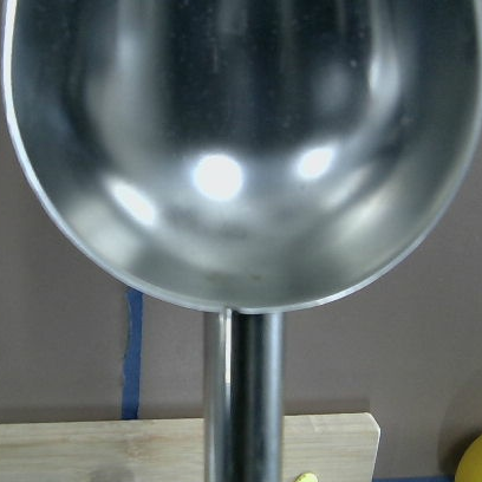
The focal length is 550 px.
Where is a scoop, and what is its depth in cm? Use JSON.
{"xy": [246, 121], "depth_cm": 14.1}
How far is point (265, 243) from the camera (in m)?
0.13
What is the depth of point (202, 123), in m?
0.14
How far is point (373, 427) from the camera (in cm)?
33.3
